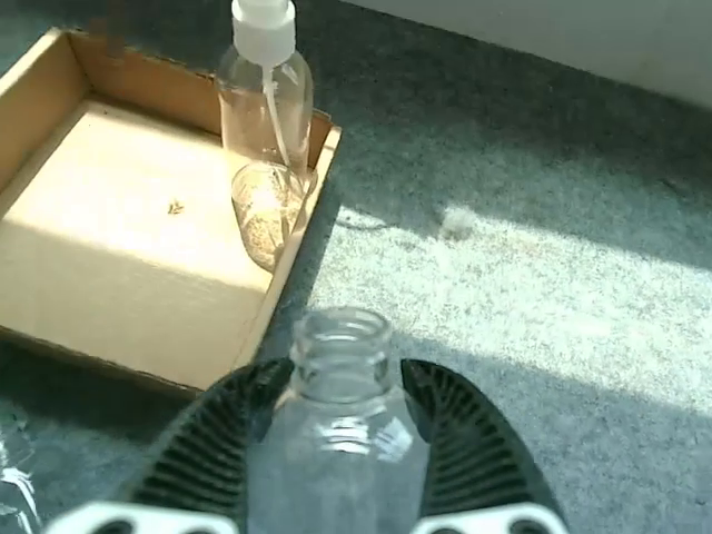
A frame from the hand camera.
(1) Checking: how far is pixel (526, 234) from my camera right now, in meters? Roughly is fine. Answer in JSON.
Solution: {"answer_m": 0.31}
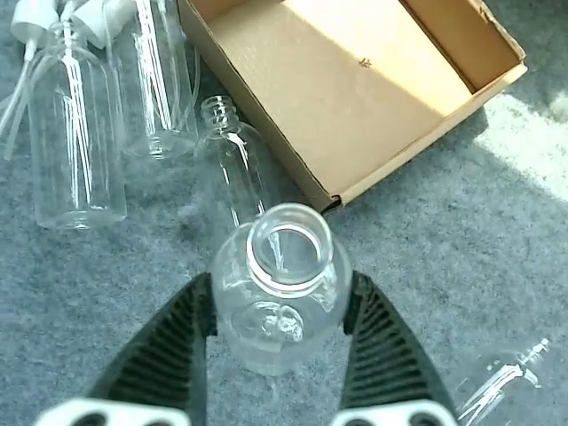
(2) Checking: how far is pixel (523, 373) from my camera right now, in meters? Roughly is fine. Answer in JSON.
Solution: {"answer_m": 0.24}
